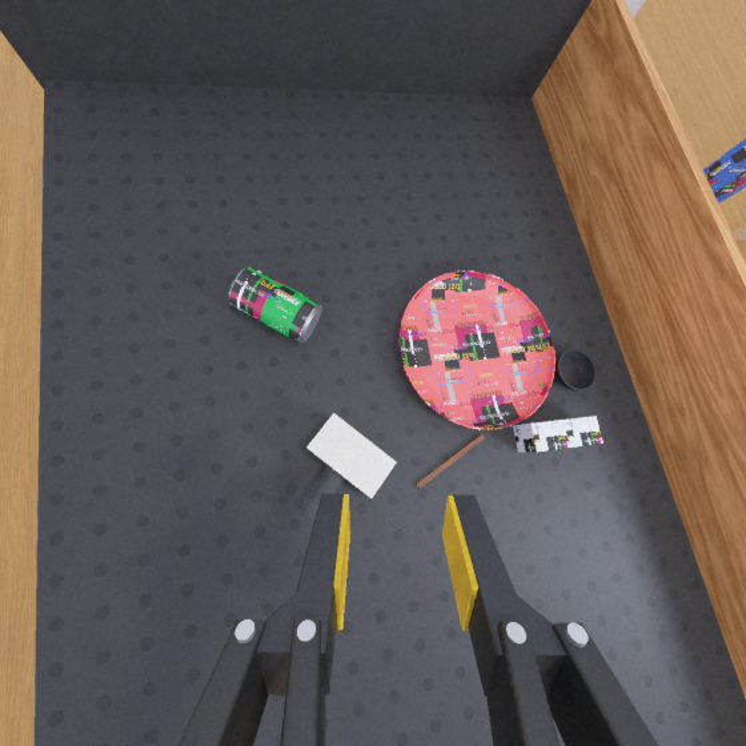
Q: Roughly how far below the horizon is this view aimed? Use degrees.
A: About 73°
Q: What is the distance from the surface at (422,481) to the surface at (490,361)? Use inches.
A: About 9 inches
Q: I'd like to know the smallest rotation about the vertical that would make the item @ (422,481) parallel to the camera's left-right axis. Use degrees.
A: About 34°
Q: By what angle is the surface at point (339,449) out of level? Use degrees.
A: About 0°
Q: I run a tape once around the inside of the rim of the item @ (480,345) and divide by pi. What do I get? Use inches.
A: About 11 inches
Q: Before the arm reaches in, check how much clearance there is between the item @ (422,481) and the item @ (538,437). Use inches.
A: About 2 inches
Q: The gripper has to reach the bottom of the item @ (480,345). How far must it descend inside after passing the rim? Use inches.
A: About 1 inch
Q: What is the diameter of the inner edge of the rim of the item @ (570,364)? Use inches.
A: About 3 inches
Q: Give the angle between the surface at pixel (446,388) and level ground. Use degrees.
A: About 0°
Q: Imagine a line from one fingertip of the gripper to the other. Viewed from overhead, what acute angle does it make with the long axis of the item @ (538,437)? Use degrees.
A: About 7°
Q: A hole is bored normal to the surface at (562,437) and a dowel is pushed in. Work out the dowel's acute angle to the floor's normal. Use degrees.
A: About 0°
